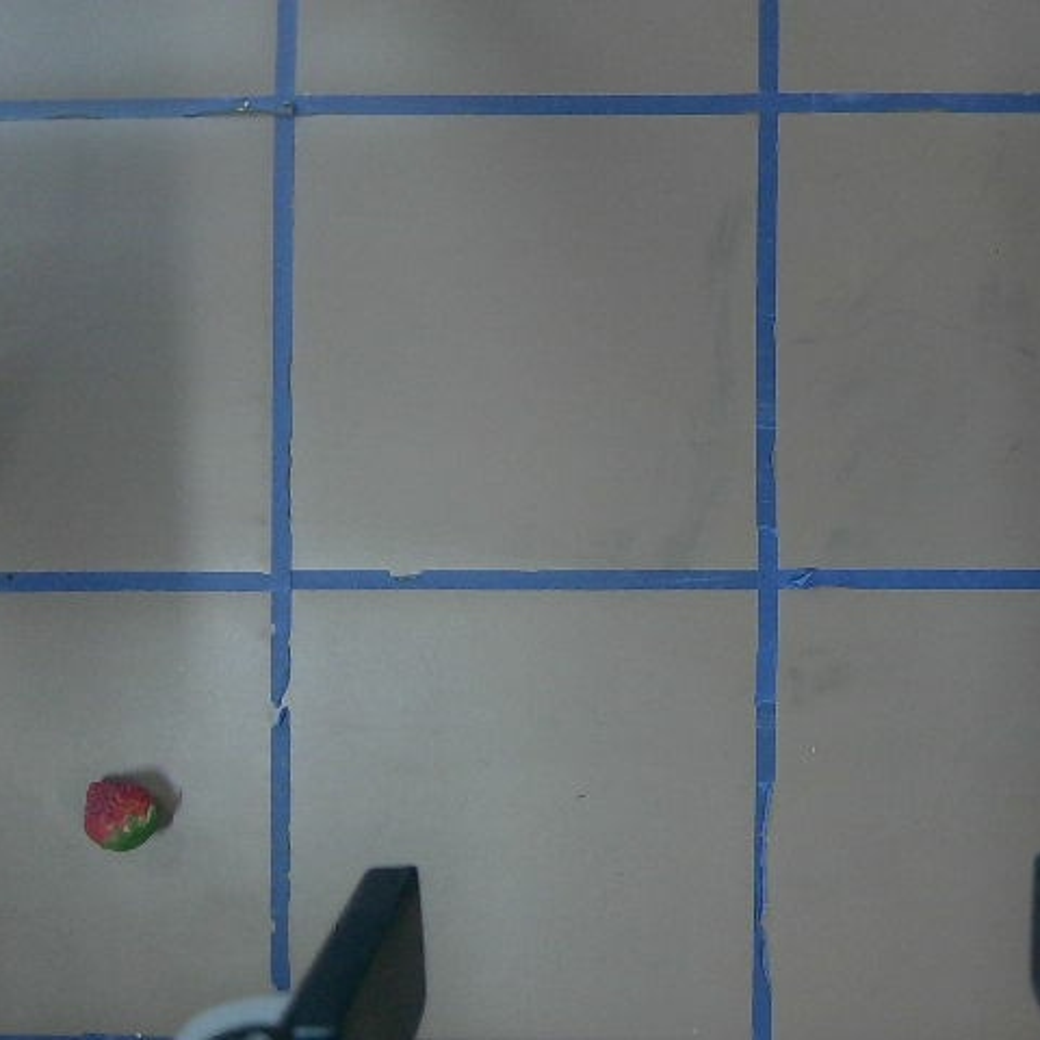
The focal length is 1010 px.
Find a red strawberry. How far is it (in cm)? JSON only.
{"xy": [124, 813], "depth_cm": 48.6}
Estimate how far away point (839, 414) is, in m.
0.50
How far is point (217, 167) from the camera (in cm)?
50.1
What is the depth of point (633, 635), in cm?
50.3
